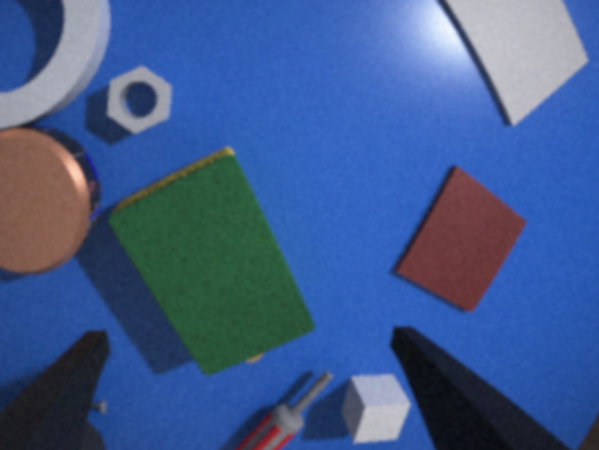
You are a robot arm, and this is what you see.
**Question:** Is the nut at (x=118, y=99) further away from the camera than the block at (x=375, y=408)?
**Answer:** No.

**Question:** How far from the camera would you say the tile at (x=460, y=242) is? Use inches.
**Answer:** About 11.1in.

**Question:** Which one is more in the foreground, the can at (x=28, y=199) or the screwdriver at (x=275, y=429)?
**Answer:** The can.

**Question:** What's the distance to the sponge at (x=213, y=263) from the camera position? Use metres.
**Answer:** About 0.217m.

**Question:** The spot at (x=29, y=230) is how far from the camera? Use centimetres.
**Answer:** About 19.0cm.

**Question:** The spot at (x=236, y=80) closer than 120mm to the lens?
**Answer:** No.

